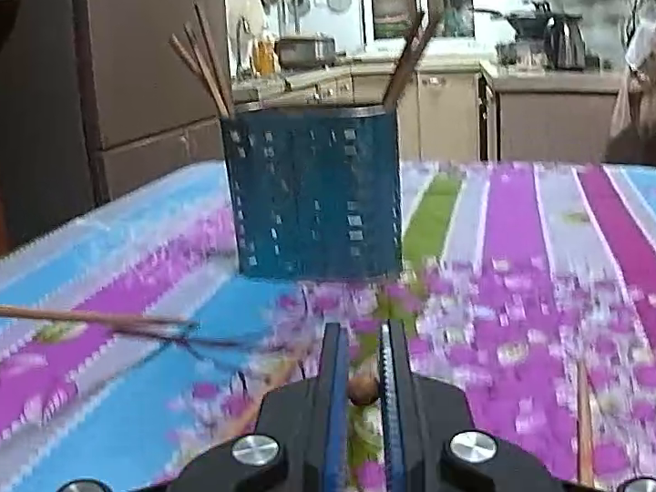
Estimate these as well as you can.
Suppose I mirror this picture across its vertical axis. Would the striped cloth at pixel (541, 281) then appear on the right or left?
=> left
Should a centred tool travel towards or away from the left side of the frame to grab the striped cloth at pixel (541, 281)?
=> away from
